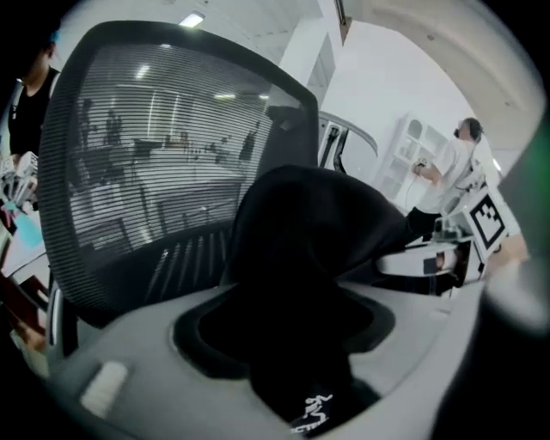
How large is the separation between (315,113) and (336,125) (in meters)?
0.397

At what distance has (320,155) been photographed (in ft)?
2.015

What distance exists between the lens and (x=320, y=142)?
58.6 centimetres

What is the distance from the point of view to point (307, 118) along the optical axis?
258 mm

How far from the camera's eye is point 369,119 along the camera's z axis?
1.380 m

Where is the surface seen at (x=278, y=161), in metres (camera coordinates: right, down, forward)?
(-0.001, -0.116, 0.251)

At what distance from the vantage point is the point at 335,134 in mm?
561

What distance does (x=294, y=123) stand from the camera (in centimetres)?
24.4

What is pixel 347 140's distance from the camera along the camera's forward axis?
1.856 ft

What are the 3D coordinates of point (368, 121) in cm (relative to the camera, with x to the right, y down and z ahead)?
(129.4, -141.9, 140.3)

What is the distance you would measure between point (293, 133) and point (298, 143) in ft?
0.077

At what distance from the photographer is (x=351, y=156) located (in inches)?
23.51

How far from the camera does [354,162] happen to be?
0.608m

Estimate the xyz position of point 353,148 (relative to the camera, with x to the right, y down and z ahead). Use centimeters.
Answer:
(39.0, -37.2, 57.9)
